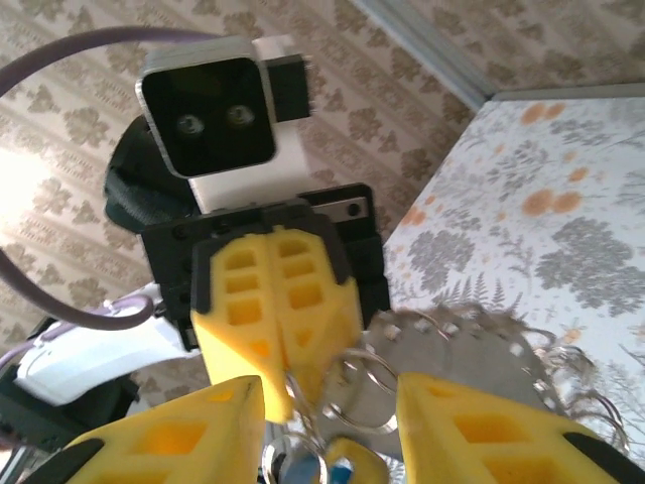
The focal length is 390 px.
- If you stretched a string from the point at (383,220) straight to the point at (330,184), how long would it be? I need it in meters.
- 0.142 meters
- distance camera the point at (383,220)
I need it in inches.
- 32.9 inches
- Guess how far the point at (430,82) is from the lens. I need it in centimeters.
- 76.4 centimeters
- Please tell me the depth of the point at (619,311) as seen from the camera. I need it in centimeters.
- 35.1 centimeters
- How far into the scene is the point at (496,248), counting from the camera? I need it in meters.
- 0.521 meters
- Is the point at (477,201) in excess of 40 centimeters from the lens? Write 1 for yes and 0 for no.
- 1
